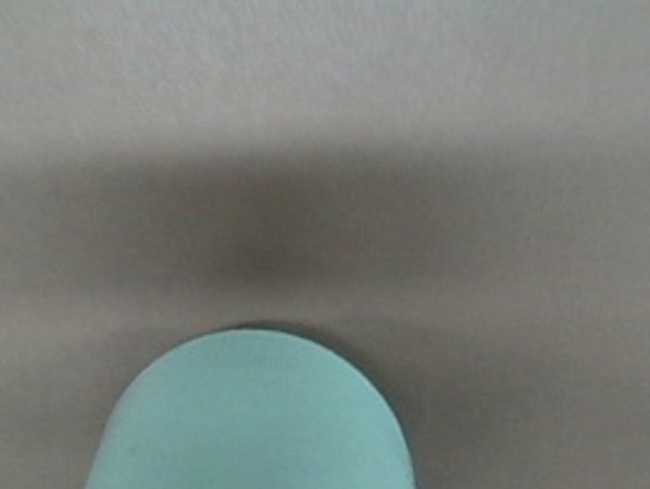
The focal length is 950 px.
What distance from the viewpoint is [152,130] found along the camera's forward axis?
19.9 centimetres

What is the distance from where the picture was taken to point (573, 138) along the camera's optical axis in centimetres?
20.0

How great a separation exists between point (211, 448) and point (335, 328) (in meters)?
0.057

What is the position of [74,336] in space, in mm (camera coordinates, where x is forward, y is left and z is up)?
(207, 56, -20)

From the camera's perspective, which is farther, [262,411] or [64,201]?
[64,201]

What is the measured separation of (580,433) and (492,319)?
0.112ft

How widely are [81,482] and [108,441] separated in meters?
0.043

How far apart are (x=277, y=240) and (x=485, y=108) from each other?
5.1 centimetres

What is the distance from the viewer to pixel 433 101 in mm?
199

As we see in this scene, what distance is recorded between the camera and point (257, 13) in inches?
7.70

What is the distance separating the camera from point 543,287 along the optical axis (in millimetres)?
206

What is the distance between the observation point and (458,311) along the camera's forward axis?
8.14 inches

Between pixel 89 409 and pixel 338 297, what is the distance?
6.2 cm

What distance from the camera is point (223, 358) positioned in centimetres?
18.8

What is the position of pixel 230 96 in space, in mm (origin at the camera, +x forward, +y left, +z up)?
(198, 20, 30)

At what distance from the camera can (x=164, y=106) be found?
0.199m

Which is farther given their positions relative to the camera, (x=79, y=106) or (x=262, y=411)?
(x=79, y=106)

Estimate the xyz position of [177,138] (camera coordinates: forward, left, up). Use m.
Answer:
(0.200, 0.031, 0.022)

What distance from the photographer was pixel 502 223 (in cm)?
20.3

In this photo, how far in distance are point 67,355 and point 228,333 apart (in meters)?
0.039
